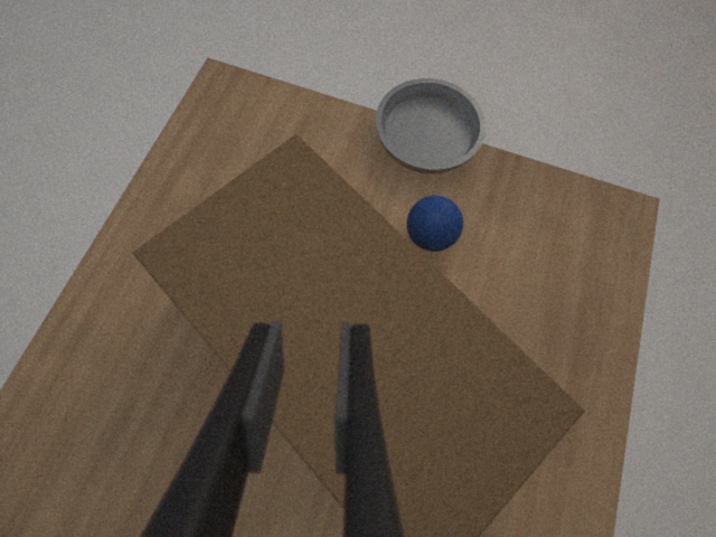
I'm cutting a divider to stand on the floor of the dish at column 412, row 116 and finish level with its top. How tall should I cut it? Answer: 8 mm
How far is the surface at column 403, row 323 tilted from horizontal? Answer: 0 degrees
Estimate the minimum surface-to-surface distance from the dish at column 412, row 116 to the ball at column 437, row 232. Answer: 18 mm
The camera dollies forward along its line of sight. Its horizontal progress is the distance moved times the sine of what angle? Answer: 20 degrees
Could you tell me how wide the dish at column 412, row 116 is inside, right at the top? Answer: 52 mm
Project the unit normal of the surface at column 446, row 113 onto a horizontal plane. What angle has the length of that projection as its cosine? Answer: 90 degrees
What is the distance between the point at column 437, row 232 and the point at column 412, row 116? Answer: 82 mm
